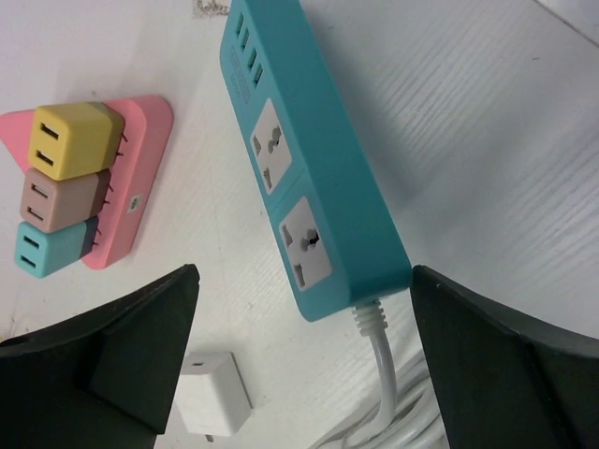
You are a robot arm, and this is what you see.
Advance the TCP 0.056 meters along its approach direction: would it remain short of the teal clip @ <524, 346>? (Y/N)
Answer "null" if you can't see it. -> null
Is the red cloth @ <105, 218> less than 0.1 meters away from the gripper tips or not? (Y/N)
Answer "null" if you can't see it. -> null
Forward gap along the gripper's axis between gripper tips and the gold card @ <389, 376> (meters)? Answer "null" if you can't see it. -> null
Project the fingertip-to-teal power strip @ <327, 159> vector onto the approach axis: how long is it (meters)? Answer "null" if you can't see it. -> 0.033 meters along the approach axis.
